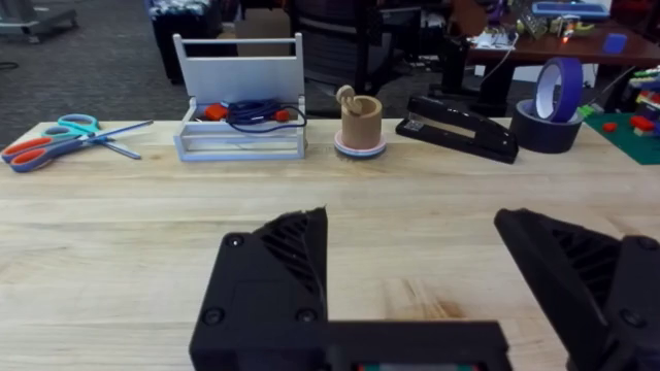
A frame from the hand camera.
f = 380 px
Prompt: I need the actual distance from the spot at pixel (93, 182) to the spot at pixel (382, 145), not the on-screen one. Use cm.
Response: ~40.7 cm

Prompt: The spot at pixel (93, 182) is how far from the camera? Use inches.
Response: 20.2 in, roughly.

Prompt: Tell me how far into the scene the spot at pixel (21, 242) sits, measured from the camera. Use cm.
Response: About 41.9 cm from the camera.

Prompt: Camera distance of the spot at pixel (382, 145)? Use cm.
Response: 55.7 cm.

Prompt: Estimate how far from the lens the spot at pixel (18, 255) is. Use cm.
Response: 40.4 cm, roughly.

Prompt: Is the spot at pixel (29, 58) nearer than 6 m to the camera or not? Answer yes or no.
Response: Yes

